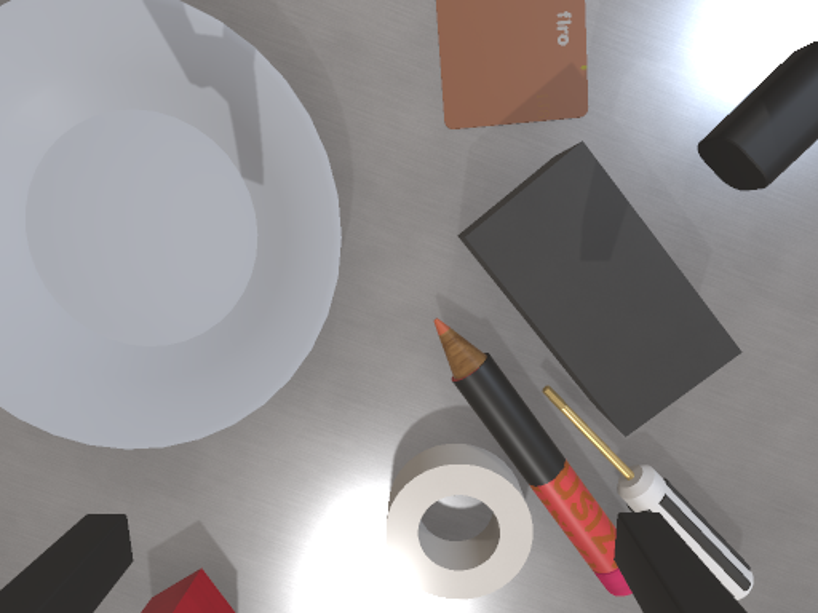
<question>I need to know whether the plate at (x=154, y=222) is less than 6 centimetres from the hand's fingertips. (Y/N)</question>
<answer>N</answer>
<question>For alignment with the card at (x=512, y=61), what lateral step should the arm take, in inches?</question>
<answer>My estimate is 1.8 inches to the right.</answer>
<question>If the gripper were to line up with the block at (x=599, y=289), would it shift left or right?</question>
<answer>Should be right.</answer>
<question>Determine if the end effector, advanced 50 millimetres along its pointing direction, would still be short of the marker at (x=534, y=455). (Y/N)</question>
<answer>Y</answer>
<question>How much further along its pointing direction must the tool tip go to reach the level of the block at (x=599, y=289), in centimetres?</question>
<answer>The block at (x=599, y=289): 6.7 centimetres.</answer>
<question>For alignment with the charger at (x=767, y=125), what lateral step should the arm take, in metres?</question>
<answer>That's 0.125 metres to the right.</answer>
